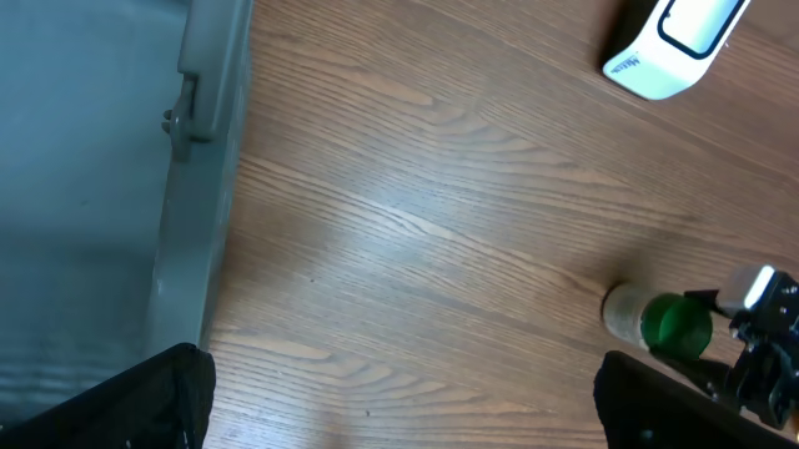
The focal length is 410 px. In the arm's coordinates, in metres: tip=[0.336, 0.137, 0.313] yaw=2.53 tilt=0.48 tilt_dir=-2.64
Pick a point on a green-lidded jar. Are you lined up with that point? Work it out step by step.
Green-lidded jar: pixel (658, 319)
Going straight down, the gripper lands at: (326, 250)
Error right in the picture ≈ 0.323 m
Error up in the picture ≈ -0.065 m
Picture right, in the arm's axes = (cos(yaw), sin(yaw)) = (cos(2.53), sin(2.53)) = (-0.819, 0.574)
Picture up, in the arm's axes = (-sin(yaw), cos(yaw)) = (-0.574, -0.819)
Move = error right × picture right + error up × picture up = 0.323 × (-0.819, 0.574) + (-0.065) × (-0.574, -0.819) = (-0.227, 0.239) m
New position = tip + move = (0.336, 0.137) + (-0.227, 0.239) = (0.109, 0.376) m
Distance to move = √((-0.227)² + 0.239²) = 0.330 m
Lined up (within 0.02 m)? 0.330 ≥ 0.02, so no
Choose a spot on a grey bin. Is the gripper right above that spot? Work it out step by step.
Grey bin: pixel (117, 187)
Going straight down, the gripper lands at: (326, 250)
Error right in the picture ≈ -0.185 m
Error up in the picture ≈ 0.058 m
Picture right, in the arm's axes = (cos(yaw), sin(yaw)) = (cos(2.53), sin(2.53)) = (-0.819, 0.574)
Picture up, in the arm's axes = (-sin(yaw), cos(yaw)) = (-0.574, -0.819)
Move = error right × picture right + error up × picture up = -0.185 × (-0.819, 0.574) + 0.058 × (-0.574, -0.819) = (0.118, -0.154) m
New position = tip + move = (0.336, 0.137) + (0.118, -0.154) = (0.454, -0.017) m
Distance to move = √(0.118² + (-0.154)²) = 0.194 m
Lined up (within 0.02 m)? 0.194 ≥ 0.02, so no
